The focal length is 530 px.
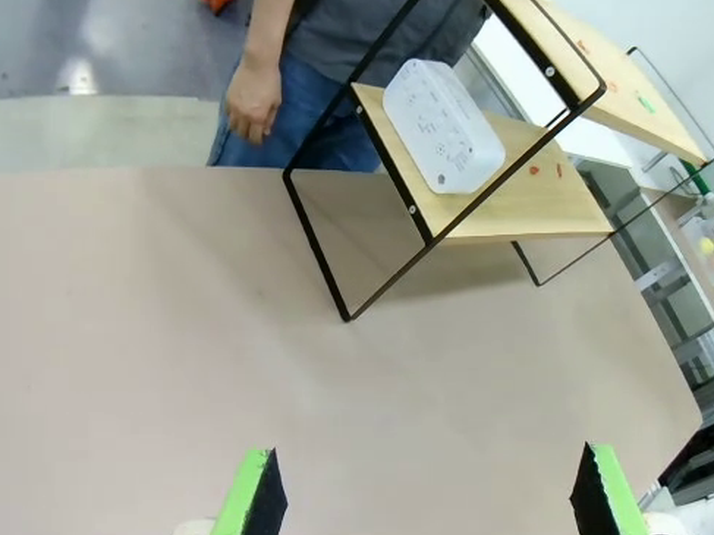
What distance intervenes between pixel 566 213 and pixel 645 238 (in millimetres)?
3173

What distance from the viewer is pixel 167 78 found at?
6.477 ft

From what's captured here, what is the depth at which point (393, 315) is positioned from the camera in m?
0.642

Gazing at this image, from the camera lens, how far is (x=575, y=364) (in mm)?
794

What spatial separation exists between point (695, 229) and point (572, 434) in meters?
1.908

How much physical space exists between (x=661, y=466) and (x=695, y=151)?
555 millimetres

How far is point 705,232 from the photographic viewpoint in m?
2.110

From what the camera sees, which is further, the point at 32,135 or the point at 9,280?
the point at 32,135

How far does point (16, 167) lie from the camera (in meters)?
1.406

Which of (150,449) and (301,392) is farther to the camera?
(301,392)

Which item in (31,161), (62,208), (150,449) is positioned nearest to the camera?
(150,449)

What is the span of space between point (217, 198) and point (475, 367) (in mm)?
386

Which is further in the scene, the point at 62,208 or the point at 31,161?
the point at 31,161

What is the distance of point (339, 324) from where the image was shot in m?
0.591

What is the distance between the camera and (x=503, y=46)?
1.192 metres

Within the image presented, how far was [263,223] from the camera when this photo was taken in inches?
24.41

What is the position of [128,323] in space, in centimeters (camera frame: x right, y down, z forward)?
(-21.4, 4.7, 46.1)

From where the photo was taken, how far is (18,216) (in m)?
0.459

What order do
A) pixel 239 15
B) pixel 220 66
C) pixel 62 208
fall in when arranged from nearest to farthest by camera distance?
pixel 62 208 → pixel 220 66 → pixel 239 15

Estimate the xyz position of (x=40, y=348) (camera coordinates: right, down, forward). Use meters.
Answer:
(-0.278, 0.062, 0.402)

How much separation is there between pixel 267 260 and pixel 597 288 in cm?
70.0

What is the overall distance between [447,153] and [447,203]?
0.049 metres

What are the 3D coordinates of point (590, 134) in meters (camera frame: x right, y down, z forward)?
(0.761, -0.461, 1.608)
